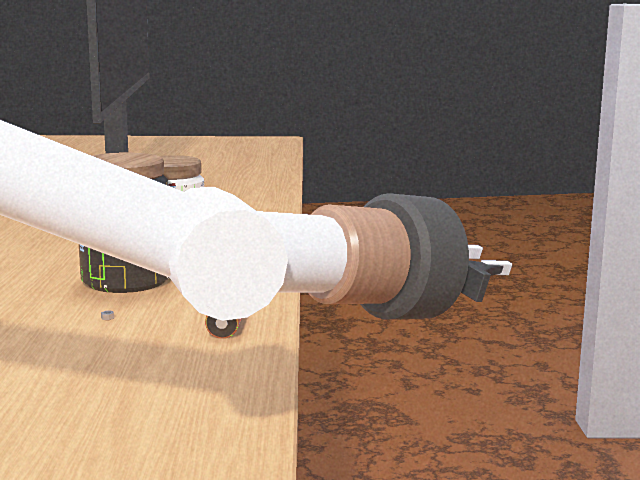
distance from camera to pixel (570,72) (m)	4.68
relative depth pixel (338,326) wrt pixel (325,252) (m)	2.31
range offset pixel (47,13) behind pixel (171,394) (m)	3.48
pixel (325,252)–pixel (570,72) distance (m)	4.45
